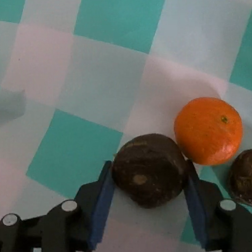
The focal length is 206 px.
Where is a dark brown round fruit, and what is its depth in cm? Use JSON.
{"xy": [150, 175], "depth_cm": 9.9}
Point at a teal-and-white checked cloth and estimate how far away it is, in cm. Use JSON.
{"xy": [123, 7], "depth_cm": 10.1}
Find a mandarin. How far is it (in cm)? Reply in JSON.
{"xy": [207, 131], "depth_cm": 10.2}
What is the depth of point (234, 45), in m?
0.102
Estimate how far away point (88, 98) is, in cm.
12.0
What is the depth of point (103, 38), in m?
0.109
